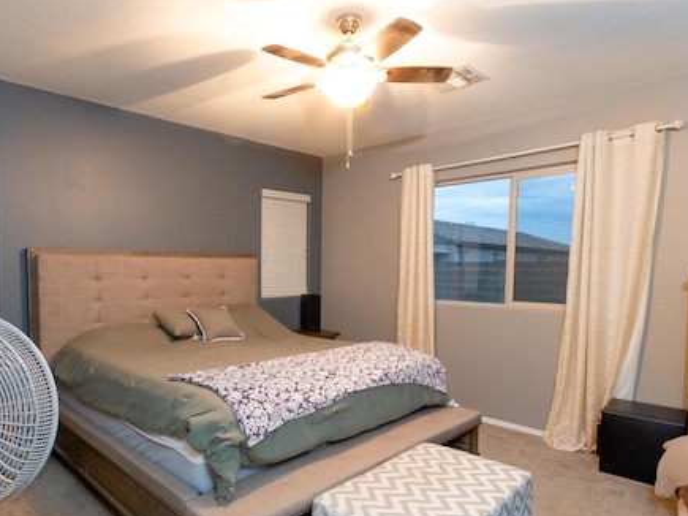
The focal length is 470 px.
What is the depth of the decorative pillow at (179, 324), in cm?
337.1
